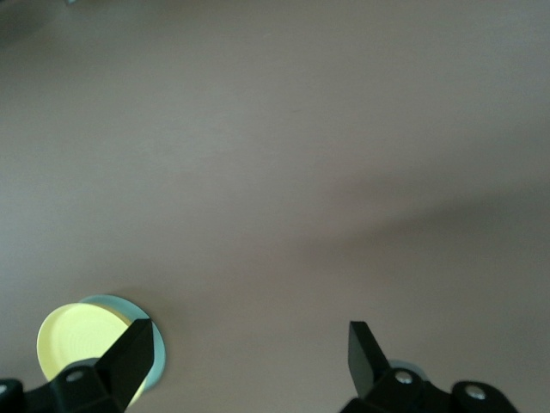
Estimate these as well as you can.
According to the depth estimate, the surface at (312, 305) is 48 centimeters from the camera.
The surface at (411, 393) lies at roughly 10 centimeters from the camera.
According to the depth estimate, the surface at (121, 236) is 51 centimeters from the camera.
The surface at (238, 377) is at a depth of 52 centimeters.
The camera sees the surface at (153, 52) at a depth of 45 centimeters.
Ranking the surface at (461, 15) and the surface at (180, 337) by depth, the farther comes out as the surface at (180, 337).
